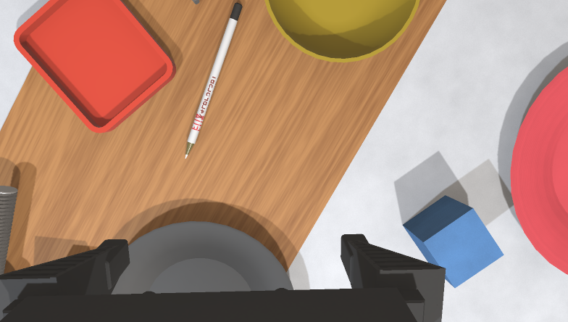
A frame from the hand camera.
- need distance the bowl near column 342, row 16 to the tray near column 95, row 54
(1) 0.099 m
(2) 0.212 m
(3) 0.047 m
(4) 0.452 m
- 2
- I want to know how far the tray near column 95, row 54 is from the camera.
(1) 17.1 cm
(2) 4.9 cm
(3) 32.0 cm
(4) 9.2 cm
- 3
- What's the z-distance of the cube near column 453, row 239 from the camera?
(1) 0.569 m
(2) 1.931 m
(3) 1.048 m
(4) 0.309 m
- 4
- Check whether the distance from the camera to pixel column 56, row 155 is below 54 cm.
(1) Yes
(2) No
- 1
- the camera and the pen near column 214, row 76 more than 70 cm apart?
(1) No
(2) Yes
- 1
